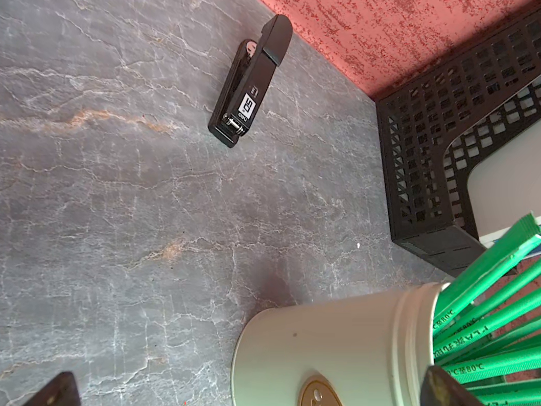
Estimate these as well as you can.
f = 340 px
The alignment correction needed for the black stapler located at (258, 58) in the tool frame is 10 mm right and 44 mm up.
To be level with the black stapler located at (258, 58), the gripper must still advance 301 mm.
